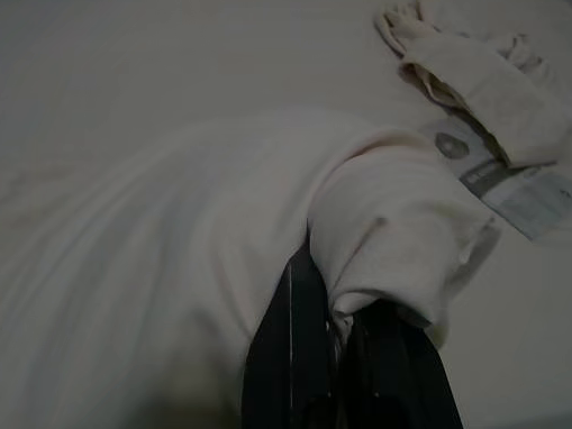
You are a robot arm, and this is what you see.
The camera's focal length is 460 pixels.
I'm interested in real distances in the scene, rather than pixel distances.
[INFO] Distance (the spot at pixel (434, 401), the spot at pixel (136, 310)): 0.078 m
[INFO] viewer distance to the spot at pixel (136, 310): 0.116 m
[INFO] the spot at pixel (434, 401) camera range: 0.067 m
[INFO] the spot at pixel (191, 318) camera range: 0.099 m
[INFO] the spot at pixel (506, 372) to the spot at pixel (335, 365) depth separation: 0.341 m
